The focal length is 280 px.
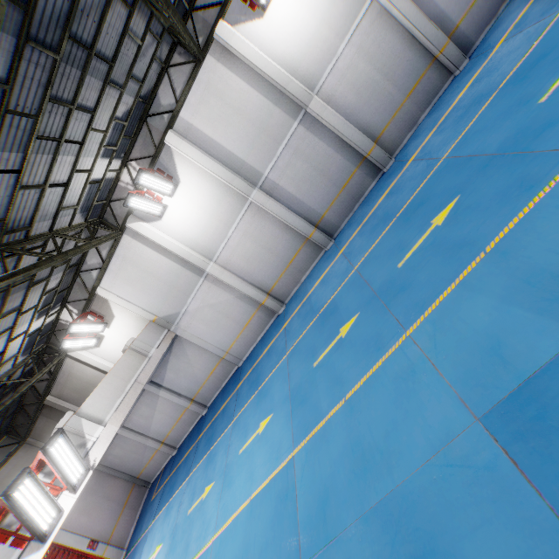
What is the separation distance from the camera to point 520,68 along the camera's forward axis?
7039 millimetres

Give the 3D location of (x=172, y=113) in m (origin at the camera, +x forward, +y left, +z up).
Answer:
(10.77, 4.12, 6.41)

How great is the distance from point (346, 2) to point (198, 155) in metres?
7.32

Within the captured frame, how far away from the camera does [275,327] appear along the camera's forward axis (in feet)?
43.5

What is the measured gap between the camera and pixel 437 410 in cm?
419

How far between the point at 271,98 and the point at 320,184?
147 inches

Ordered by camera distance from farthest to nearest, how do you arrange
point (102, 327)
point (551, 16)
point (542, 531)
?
point (102, 327)
point (551, 16)
point (542, 531)

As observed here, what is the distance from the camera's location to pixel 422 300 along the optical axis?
5.70 meters

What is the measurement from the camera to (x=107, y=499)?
16.9 meters

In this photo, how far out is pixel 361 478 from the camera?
4.72 metres

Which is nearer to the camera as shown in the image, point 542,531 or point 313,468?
point 542,531

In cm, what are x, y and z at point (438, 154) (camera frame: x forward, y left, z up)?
(841, -477, 377)

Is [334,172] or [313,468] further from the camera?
[334,172]

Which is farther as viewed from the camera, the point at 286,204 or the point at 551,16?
the point at 286,204

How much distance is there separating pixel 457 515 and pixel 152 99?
13.8 metres

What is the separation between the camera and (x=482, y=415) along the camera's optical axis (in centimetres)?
362

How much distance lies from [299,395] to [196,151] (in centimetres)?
967

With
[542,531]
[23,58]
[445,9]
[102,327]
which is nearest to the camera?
[542,531]

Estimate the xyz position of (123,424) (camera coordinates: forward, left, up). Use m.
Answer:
(16.59, 9.26, -8.58)

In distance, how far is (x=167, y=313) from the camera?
1387 cm

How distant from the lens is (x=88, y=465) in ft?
25.5

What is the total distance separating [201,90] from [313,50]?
4.32 metres

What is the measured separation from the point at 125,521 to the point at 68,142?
2043cm
